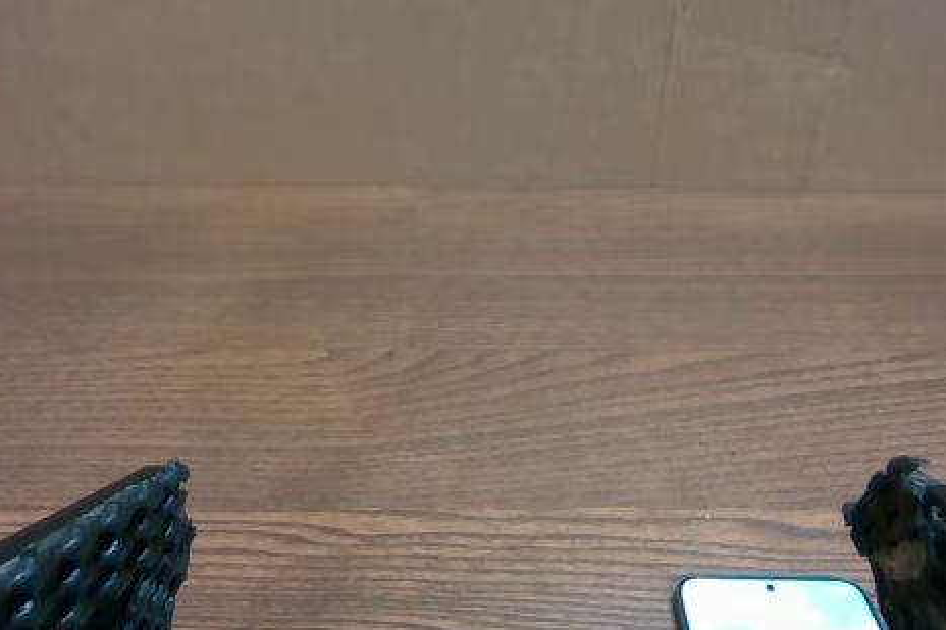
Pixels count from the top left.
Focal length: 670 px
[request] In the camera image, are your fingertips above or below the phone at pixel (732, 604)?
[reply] Above.
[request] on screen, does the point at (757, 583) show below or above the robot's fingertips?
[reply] Below.
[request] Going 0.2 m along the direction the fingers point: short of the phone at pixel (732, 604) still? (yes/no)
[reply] No.
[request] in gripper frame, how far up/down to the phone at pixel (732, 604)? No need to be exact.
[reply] Down 0.16 m.
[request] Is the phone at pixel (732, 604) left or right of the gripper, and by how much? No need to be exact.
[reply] Right 0.09 m.
